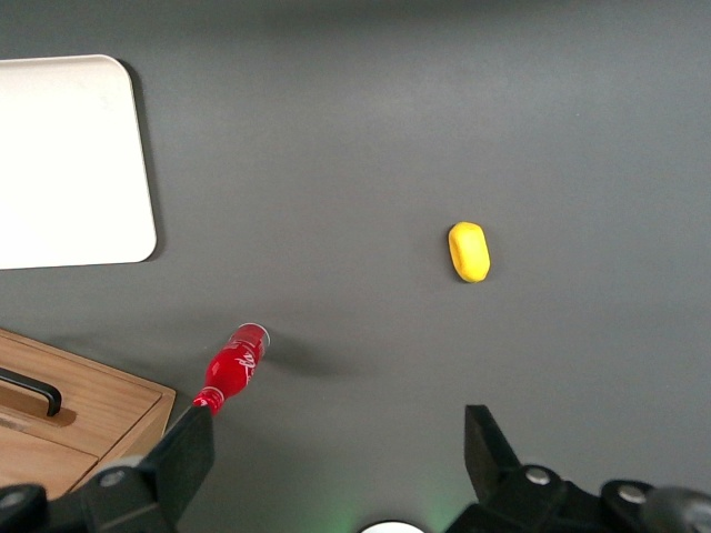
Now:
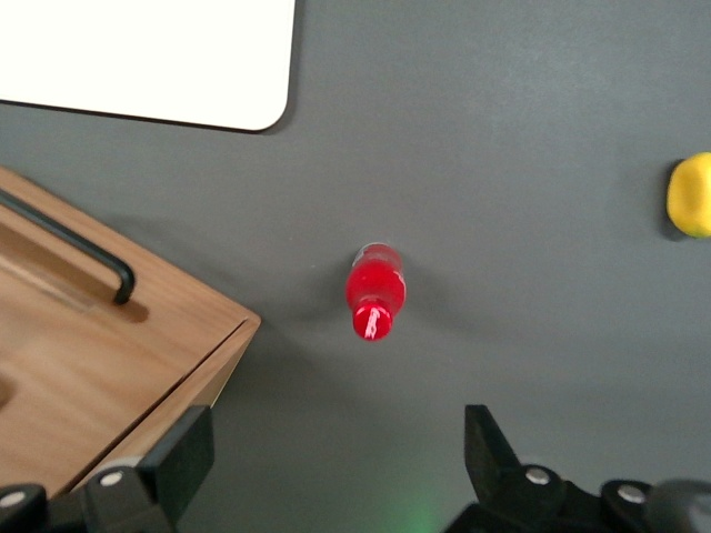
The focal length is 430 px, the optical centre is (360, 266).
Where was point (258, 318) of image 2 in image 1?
[173, 391]
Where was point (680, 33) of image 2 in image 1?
[427, 138]
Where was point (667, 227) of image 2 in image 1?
[458, 273]
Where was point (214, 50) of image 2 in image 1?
[97, 209]
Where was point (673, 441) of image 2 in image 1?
[508, 427]
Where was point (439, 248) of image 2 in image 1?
[293, 318]
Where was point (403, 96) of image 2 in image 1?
[239, 216]
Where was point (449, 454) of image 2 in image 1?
[342, 466]
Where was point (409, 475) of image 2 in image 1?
[316, 487]
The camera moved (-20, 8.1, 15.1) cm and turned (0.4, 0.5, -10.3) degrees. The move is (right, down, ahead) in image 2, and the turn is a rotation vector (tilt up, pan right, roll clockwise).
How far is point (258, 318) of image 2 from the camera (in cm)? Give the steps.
Match in image 1: (173, 391)
Lens distortion: small
Without the rotation = (173, 391) rotated by (-0.4, -0.5, 10.3) degrees = (148, 359)
Shift in x = 148 - 258 = -110 px
Pixels from centre = 148 - 360 = -212 px
Depth = (focal length * move right - pixels from centre * move ahead) / shift = (430 * (-20) - (-212) * 15.1) / (-110) = (-8600 - (-3201.2)) / (-110) = -5398.8 / (-110) = 49.1 cm
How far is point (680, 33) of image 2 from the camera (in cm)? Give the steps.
Match in image 1: (427, 138)
Lens distortion: small
Without the rotation = (427, 138) rotated by (-0.4, -0.5, 10.3) degrees = (445, 155)
Shift in x = 445 - 680 = -235 px
Pixels from centre = 445 - 360 = 85 px
Depth = (focal length * move right - pixels from centre * move ahead) / shift = (430 * (-20) - 85 * 15.1) / (-235) = (-8600 - 1283.5) / (-235) = -9883.5 / (-235) = 42.1 cm
